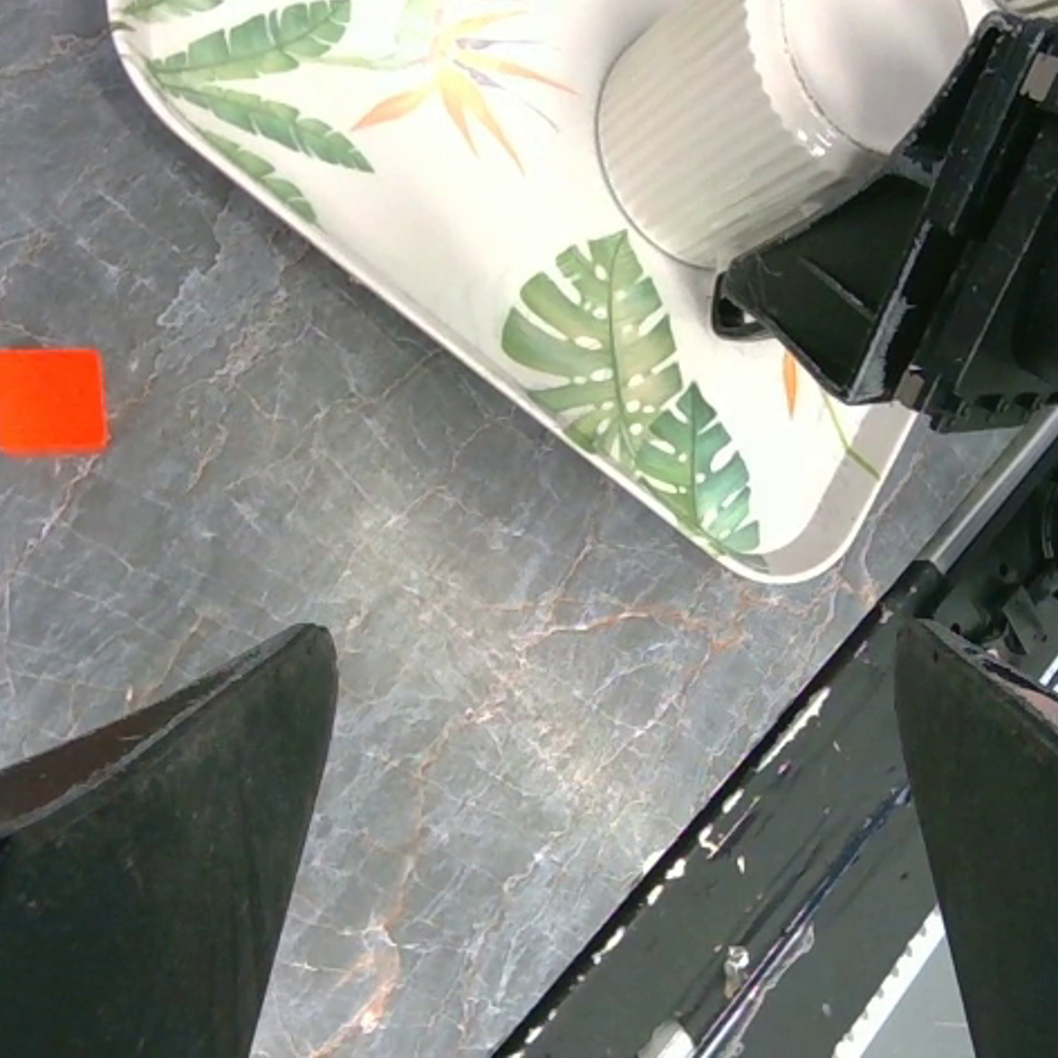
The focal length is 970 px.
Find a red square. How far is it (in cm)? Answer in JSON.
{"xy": [50, 379], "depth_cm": 24.5}
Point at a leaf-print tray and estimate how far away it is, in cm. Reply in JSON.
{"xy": [386, 99], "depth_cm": 30.8}
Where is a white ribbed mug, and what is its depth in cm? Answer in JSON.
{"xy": [776, 84], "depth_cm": 26.8}
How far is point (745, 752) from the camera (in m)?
0.375
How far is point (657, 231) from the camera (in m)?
0.348
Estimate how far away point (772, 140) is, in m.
0.279
